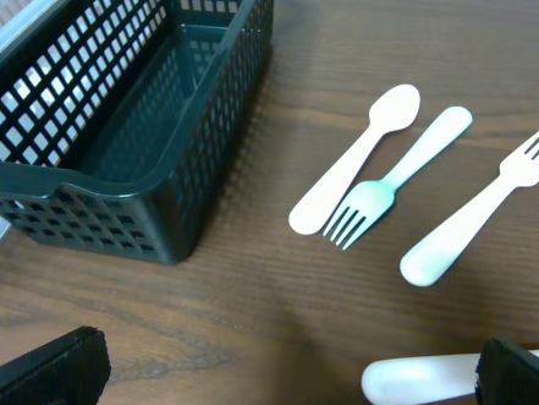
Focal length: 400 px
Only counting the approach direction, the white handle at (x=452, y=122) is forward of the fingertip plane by 23.4 cm.
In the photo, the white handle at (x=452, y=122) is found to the right of the gripper.
